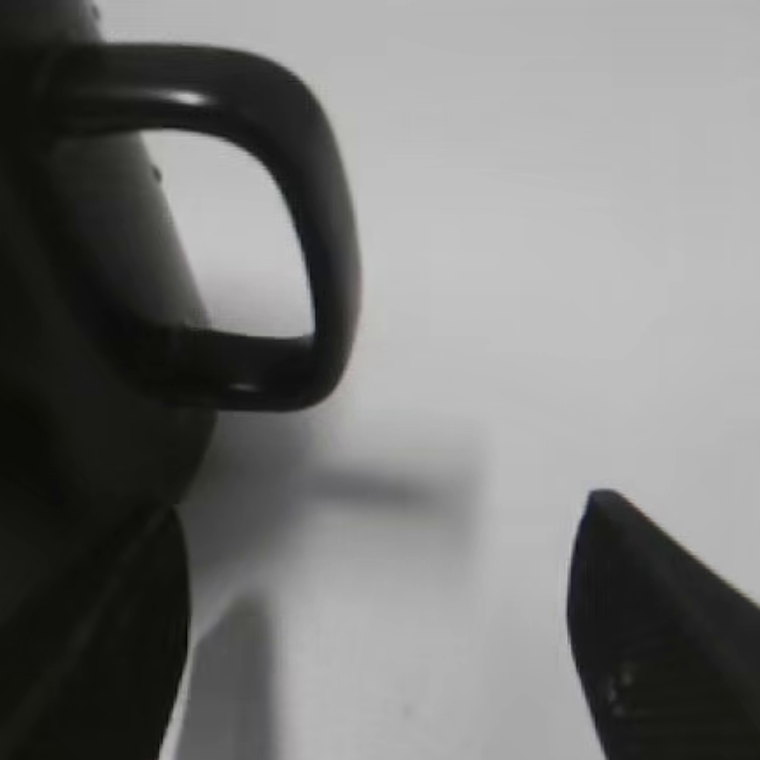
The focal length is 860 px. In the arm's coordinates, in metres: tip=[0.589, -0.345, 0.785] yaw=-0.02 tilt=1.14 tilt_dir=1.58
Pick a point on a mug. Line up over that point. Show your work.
Mug: at (30, 368)
Spot straight below the gripper: (387, 617)
Error right in the image ≈ -0.040 m
Error up in the image ≈ 0.011 m
Image right, in the arm's axes = (cos(yaw), sin(yaw)) = (cos(-0.02), sin(-0.02)) = (1.000, -0.020)
Image up, in the arm's axes = (-sin(yaw), cos(yaw)) = (0.020, 1.000)
Move = error right · image right + error up · image up = -0.040 · (1.000, -0.020) + 0.011 · (0.020, 1.000) = (-0.040, 0.012) m
Goal = tip + move = (0.589, -0.345) + (-0.040, 0.012) = (0.549, -0.333) m
Length of the move = √((-0.040)² + 0.012²) = 0.042 m
Already lined up (within 0.02 m)? 0.042 ≥ 0.02, so no
